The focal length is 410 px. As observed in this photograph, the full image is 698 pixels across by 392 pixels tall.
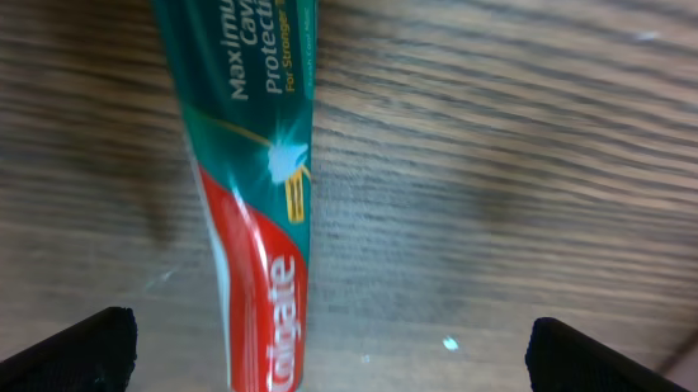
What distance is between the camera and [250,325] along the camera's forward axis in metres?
0.10

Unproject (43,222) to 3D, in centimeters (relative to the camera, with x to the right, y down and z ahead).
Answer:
(-7.6, 0.7, 9.9)

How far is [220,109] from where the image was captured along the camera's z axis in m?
0.07

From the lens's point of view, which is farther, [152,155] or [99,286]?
[99,286]

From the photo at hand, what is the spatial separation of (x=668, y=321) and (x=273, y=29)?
0.15 m

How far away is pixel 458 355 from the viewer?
13.8 cm

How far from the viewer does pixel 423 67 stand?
8.4 centimetres

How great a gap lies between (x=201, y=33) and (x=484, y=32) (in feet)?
0.17

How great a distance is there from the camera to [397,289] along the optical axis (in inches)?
4.71

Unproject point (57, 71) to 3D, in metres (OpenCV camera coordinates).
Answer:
(-0.059, -0.025, 0.079)

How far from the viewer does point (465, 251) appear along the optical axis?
11.3 cm

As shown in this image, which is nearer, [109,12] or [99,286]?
[109,12]

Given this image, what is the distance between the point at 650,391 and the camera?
0.06 meters

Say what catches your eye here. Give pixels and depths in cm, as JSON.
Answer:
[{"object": "toothpaste tube", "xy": [255, 185], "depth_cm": 7.5}]

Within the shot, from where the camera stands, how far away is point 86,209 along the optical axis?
98mm

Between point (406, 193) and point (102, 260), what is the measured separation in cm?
8.2

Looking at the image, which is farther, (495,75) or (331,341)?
(331,341)
